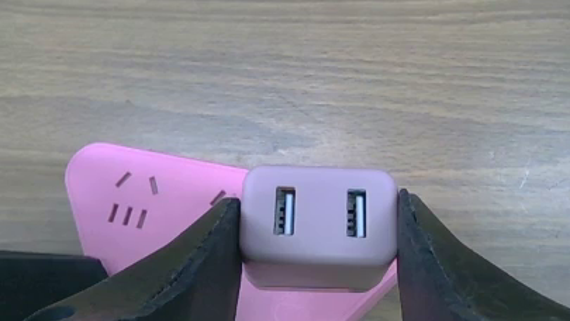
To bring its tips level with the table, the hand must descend 9.8 cm.
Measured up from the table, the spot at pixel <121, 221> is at 3.5 cm.
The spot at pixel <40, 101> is 0.0 cm above the table.
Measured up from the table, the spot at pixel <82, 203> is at 3.4 cm.
